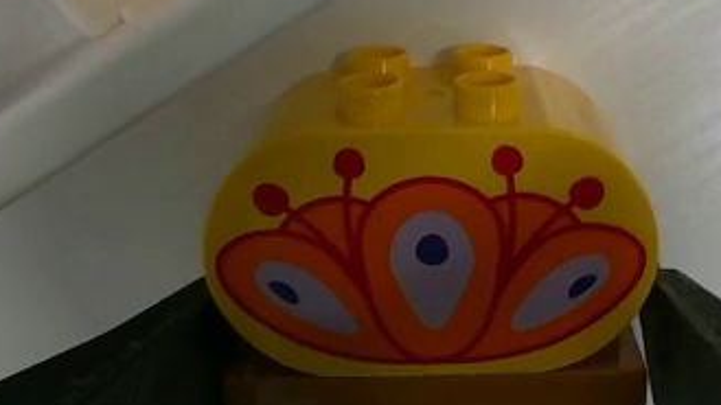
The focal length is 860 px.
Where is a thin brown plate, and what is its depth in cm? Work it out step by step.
Position in the image: (430, 395)
Opposite edges: (224, 390), (646, 374)
Size in the image = sqrt((646 - 224)^2 + (390 - 374)^2) = 422 px
Real size: about 6.2 cm
Depth = focal length * real size / size in the image = 860 * 6.2 / 422 = 12.6 cm
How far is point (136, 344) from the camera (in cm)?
10.5
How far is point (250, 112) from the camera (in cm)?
14.2
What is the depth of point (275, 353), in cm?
12.3
